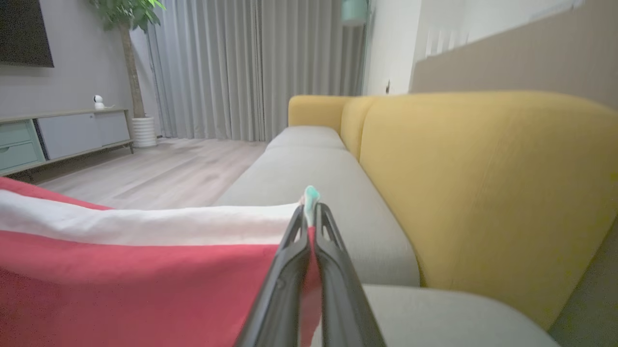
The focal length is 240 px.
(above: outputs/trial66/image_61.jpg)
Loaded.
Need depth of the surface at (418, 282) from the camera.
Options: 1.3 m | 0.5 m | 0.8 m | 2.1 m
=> 0.5 m
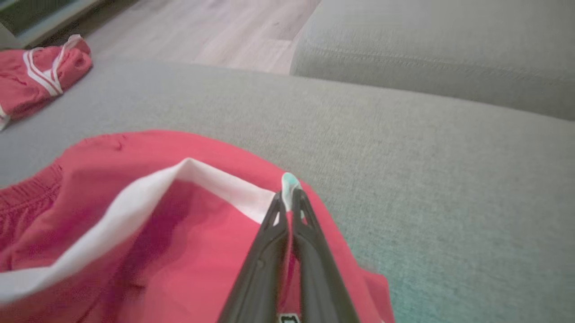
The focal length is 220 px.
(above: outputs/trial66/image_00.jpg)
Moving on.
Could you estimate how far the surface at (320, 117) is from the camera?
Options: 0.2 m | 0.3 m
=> 0.2 m
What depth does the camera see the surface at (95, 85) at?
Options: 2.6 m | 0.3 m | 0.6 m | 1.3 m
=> 0.3 m
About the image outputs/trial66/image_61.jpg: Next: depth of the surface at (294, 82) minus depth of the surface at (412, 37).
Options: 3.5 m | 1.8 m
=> 1.8 m
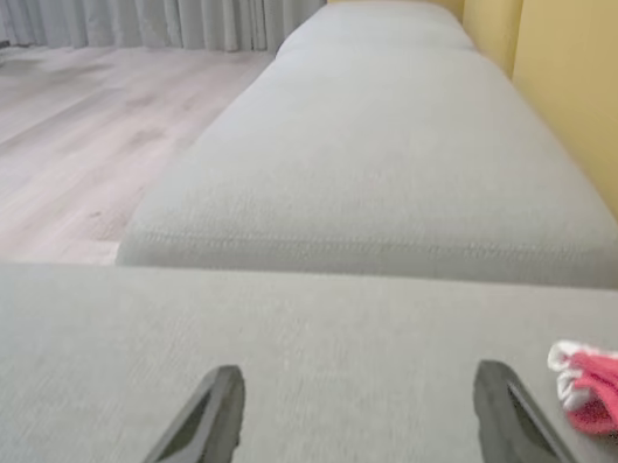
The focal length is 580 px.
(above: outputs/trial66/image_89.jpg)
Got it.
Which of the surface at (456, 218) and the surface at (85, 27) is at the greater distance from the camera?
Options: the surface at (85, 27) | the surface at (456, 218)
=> the surface at (85, 27)
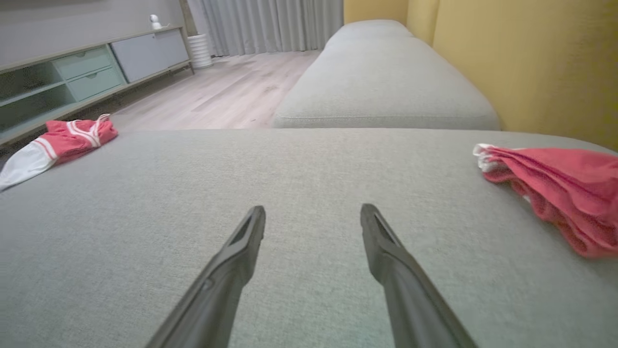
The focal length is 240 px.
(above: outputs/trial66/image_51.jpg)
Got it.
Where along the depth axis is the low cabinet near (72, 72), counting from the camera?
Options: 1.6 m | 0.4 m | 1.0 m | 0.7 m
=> 1.6 m
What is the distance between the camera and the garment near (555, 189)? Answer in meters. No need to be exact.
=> 0.2 m
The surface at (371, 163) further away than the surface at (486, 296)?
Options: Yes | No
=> Yes
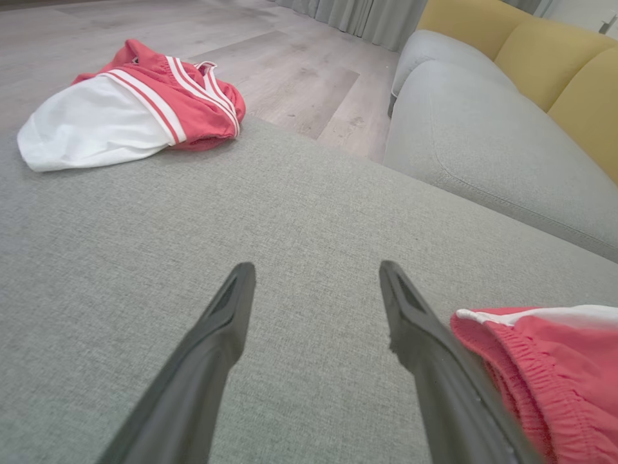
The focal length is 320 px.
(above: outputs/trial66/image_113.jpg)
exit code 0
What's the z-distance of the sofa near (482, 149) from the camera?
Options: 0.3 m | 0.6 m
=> 0.6 m
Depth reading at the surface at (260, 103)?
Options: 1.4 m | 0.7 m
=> 1.4 m
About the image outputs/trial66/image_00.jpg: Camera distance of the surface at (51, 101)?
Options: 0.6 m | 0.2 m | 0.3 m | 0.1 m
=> 0.3 m
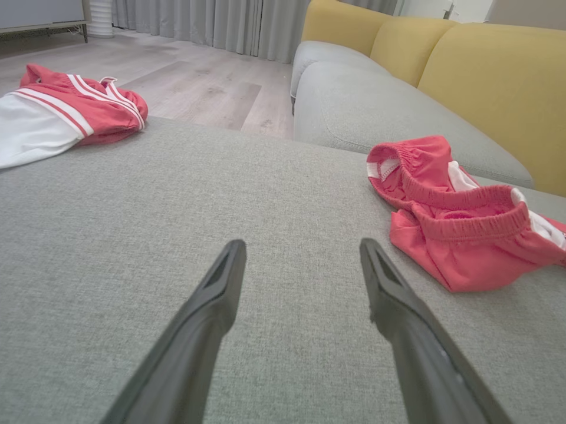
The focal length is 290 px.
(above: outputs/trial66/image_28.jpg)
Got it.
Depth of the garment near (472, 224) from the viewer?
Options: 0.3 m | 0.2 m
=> 0.2 m
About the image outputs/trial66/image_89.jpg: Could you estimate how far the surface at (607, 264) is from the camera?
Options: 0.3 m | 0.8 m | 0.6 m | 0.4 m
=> 0.6 m
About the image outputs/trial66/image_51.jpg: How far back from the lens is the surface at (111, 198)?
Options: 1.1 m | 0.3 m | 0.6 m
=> 0.3 m
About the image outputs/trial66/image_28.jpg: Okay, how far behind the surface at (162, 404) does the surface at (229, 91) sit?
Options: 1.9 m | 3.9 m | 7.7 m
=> 1.9 m
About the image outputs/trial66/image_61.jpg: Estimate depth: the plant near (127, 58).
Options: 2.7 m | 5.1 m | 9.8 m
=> 2.7 m
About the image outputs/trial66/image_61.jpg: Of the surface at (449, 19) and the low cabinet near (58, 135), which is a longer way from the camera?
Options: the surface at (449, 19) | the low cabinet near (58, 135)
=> the low cabinet near (58, 135)
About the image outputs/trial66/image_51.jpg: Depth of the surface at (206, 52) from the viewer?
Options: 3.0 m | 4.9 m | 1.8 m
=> 3.0 m
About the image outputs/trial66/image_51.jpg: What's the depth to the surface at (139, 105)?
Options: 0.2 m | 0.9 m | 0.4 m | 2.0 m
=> 2.0 m
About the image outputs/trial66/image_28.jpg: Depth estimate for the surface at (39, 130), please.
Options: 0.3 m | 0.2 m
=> 0.3 m
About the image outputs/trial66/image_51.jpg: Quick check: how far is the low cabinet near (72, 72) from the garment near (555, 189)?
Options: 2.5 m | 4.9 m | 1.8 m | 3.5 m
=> 2.5 m
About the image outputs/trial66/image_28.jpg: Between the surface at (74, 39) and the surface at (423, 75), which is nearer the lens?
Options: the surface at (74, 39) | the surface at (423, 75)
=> the surface at (423, 75)
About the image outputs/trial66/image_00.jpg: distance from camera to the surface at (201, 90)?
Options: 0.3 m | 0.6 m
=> 0.3 m
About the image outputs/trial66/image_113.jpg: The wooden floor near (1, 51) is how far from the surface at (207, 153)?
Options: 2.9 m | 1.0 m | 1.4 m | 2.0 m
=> 1.4 m
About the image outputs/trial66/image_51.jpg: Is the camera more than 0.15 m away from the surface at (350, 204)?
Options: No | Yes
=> Yes
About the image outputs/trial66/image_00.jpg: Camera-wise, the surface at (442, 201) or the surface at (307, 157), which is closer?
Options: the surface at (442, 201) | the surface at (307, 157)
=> the surface at (442, 201)
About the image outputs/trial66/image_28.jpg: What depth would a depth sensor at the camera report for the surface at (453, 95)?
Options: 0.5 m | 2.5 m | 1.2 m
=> 1.2 m
